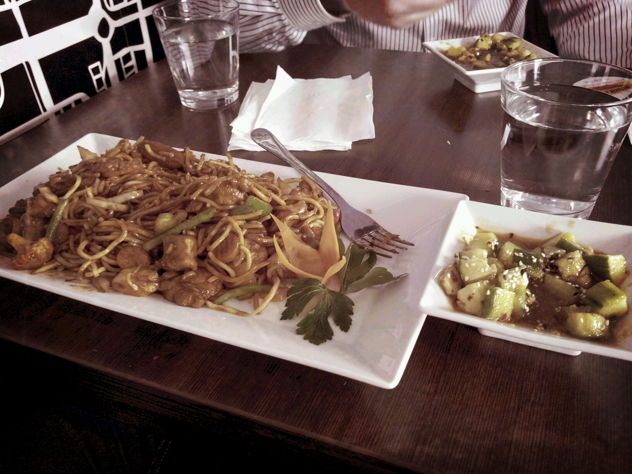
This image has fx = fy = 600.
Width across the diced cucumber at column 607, row 299, please. [centimetres]
Answer: 3 cm
how long the paper napkin at column 306, row 112 is, in centimetres?
Answer: 17 cm
How big is the small square white dish at column 480, row 74 along its longest side, in centimetres?
Answer: 17 cm
Which is at a greater distance from the camera, the chicken piece at column 190, row 287 or the metal fork?
Answer: The metal fork
So how far away from us is the paper napkin at column 306, row 112 in this picture, in centimetres?
Answer: 72 cm
